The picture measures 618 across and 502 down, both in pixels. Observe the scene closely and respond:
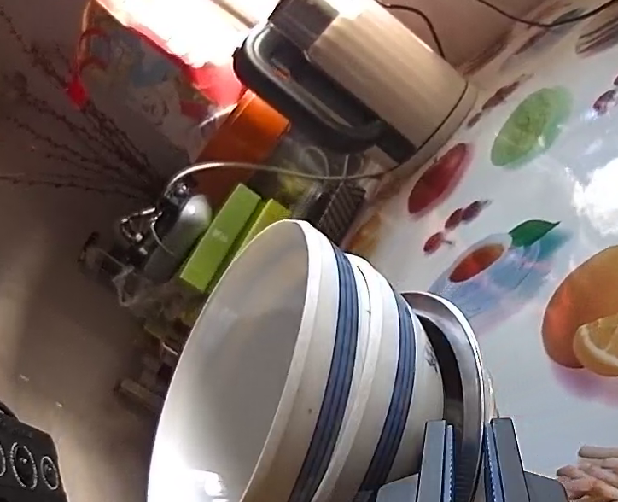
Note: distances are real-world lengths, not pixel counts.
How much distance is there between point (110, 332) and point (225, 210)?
26.07 inches

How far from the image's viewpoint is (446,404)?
0.128 meters

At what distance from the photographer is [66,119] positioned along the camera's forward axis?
41.97 inches

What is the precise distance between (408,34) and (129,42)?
0.451 m

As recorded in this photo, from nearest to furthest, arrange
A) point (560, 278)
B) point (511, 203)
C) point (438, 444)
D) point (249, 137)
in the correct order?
point (438, 444) → point (560, 278) → point (511, 203) → point (249, 137)

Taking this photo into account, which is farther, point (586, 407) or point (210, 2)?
point (210, 2)

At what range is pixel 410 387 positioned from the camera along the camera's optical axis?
0.118m

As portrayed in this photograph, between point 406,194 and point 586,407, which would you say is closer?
point 586,407

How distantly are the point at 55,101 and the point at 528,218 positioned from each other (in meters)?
1.098

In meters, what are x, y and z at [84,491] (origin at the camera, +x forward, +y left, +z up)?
(1.023, 0.544, -0.508)

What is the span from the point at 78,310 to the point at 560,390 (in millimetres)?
1179

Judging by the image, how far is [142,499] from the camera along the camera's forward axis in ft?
3.529

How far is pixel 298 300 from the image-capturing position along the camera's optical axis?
17.8 cm

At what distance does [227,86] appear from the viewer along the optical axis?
77.1cm

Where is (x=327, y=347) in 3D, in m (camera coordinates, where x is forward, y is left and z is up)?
(0.110, -0.004, -0.020)

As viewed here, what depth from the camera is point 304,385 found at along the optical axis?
10.5 centimetres

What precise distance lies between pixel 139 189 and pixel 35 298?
0.385 metres

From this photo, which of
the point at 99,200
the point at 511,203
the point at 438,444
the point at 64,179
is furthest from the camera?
the point at 99,200

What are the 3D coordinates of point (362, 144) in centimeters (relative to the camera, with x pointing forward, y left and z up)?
(52.7, -5.2, 10.8)

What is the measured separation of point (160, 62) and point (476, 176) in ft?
1.814

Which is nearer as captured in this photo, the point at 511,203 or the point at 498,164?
the point at 511,203

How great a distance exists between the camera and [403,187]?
56.4 centimetres

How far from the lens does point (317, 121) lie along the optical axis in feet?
1.639
